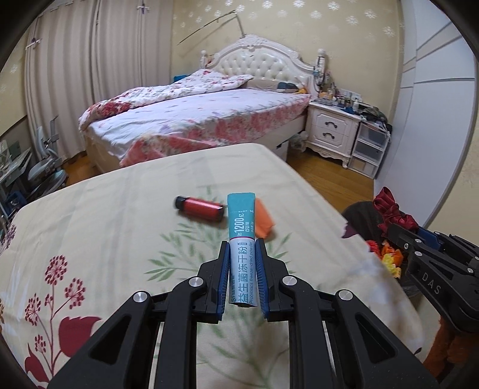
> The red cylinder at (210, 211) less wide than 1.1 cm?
No.
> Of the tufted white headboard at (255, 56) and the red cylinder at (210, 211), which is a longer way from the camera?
Of the tufted white headboard at (255, 56) and the red cylinder at (210, 211), the one with the larger depth is the tufted white headboard.
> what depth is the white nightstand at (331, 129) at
The estimated depth of the white nightstand at (331, 129) from the camera is 154 cm.
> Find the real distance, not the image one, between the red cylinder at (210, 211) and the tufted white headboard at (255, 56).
distance from the red cylinder at (210, 211) to the tufted white headboard at (255, 56) is roughly 246 cm
